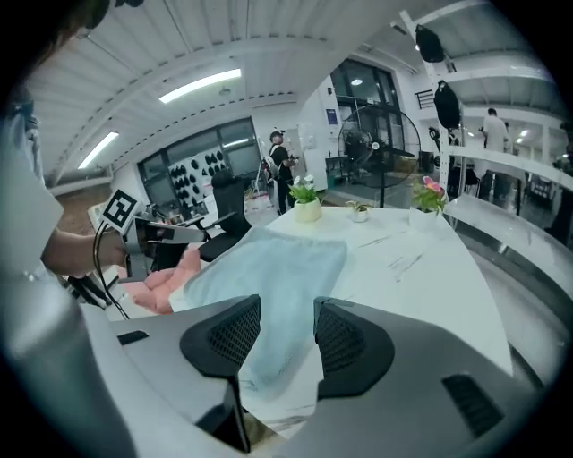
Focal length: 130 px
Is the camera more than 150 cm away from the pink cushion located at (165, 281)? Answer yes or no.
no
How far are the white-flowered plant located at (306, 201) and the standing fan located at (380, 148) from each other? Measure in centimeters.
103.4 cm
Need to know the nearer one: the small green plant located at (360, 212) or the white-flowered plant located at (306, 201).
the small green plant
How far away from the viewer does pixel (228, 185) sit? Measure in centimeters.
132.4 cm
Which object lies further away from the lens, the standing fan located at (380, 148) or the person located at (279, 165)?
the person
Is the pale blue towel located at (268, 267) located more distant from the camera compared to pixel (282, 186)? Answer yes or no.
no
